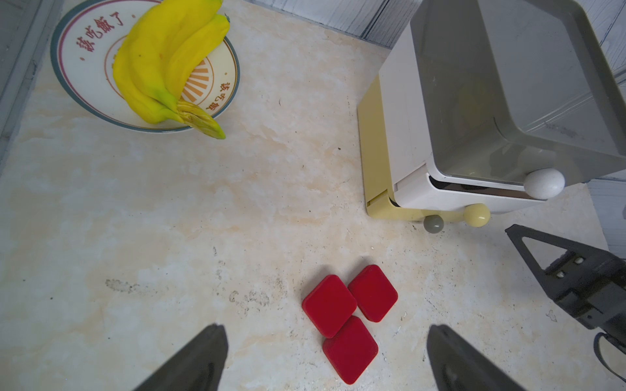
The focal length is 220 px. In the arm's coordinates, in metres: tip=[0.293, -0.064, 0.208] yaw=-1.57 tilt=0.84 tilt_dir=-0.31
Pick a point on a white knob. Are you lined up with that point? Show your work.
White knob: at (544, 182)
Where the gripper would land if lowered vertically: (269, 300)
Gap right in the image ≈ 0.223 m
Gap up in the image ≈ 0.102 m
Image right, in the arm's axes = (cos(yaw), sin(yaw)) = (cos(-1.57), sin(-1.57)) = (0.001, -1.000)
Image up, in the arm's axes = (-sin(yaw), cos(yaw)) = (1.000, 0.001)
Move = gap right × image right + gap up × image up = 0.223 × (0.001, -1.000) + 0.102 × (1.000, 0.001) = (0.102, -0.223) m
New position = tip + move = (0.293, -0.064) + (0.102, -0.223) = (0.395, -0.287) m
Distance to move = √(0.102² + (-0.223)²) = 0.245 m
Lined up (within 0.02 m)? 0.245 ≥ 0.02, so no
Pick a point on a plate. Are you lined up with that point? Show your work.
Plate: at (90, 34)
Where the gripper would land if lowered vertically: (269, 300)
Gap right in the image ≈ -0.242 m
Gap up in the image ≈ 0.293 m
Image right, in the arm's axes = (cos(yaw), sin(yaw)) = (cos(-1.57), sin(-1.57)) = (0.001, -1.000)
Image up, in the arm's axes = (-sin(yaw), cos(yaw)) = (1.000, 0.001)
Move = gap right × image right + gap up × image up = -0.242 × (0.001, -1.000) + 0.293 × (1.000, 0.001) = (0.293, 0.242) m
New position = tip + move = (0.293, -0.064) + (0.293, 0.242) = (0.586, 0.178) m
Distance to move = √(0.293² + 0.242²) = 0.380 m
Lined up (within 0.02 m)? 0.380 ≥ 0.02, so no
